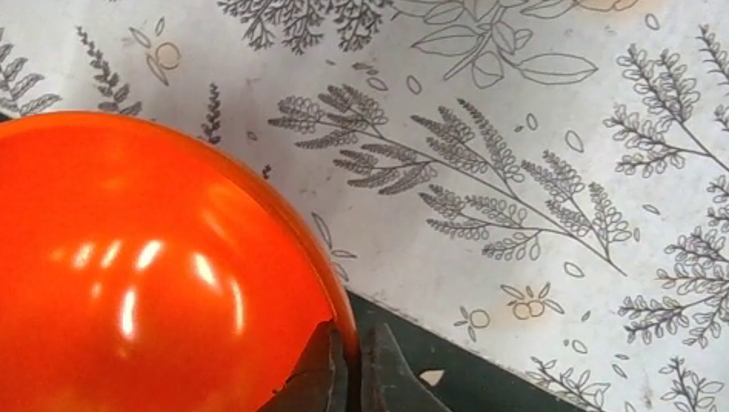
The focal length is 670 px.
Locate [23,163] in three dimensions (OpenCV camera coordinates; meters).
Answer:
(-0.073, -0.009, 0.143)

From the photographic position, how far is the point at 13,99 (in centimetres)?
20.3

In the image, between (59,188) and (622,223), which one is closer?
(59,188)

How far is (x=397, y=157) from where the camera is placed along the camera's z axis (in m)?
0.194

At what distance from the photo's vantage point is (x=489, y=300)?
196 millimetres

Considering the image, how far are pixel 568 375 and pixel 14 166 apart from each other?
159mm

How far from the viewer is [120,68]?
19.8 centimetres

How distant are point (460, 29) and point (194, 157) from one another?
9.1 centimetres

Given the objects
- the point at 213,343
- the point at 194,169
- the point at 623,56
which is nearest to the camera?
the point at 194,169

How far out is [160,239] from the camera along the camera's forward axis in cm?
16.2

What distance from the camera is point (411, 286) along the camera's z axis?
19.8 centimetres

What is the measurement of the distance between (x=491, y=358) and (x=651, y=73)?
0.093 meters

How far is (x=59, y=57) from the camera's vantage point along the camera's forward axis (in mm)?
200

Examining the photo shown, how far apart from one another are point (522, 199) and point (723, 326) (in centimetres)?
7.0

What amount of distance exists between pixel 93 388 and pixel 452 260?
105mm

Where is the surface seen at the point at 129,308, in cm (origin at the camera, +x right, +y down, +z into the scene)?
(-6.0, 2.6, 16.7)

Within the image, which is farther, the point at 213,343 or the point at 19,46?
the point at 19,46

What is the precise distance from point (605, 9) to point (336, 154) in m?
0.083

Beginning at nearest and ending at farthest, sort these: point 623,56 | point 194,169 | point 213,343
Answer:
point 194,169, point 213,343, point 623,56

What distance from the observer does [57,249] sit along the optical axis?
0.162 meters

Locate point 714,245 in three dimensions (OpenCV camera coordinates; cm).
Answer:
(9.9, 1.1, 18.8)

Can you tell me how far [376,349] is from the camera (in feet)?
0.395

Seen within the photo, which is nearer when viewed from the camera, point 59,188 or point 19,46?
point 59,188
